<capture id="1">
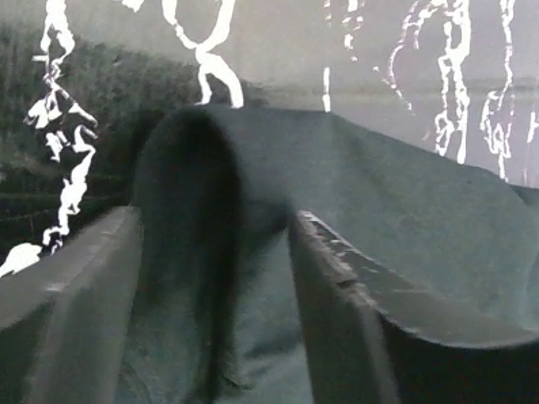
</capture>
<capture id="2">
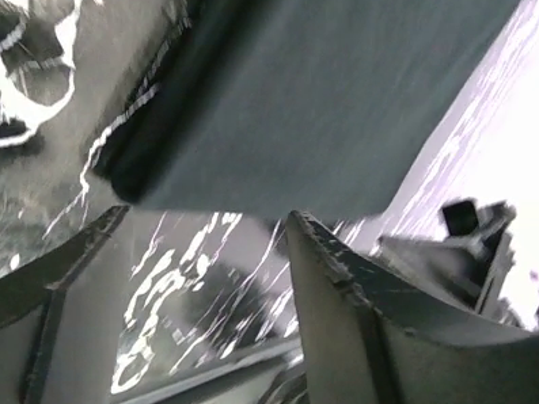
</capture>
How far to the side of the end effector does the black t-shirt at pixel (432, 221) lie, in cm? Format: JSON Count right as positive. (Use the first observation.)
{"right_cm": 9.0}
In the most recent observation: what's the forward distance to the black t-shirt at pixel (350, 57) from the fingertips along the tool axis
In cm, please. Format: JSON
{"value_cm": 10.1}
